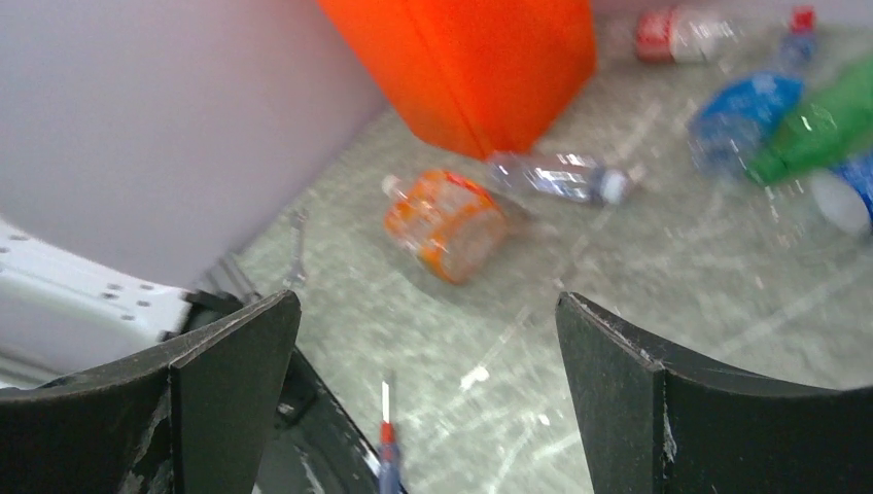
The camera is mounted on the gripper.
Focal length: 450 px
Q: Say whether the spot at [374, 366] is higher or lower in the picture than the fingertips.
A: In the picture, the spot at [374, 366] appears lower than the fingertips.
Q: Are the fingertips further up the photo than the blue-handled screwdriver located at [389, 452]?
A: Yes.
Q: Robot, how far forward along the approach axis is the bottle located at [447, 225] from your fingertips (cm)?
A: About 25.9 cm, forward only.
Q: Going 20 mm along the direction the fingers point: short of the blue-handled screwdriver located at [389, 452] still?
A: yes
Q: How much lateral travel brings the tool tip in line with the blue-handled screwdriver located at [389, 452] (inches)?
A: 1.9 in to the left, roughly.
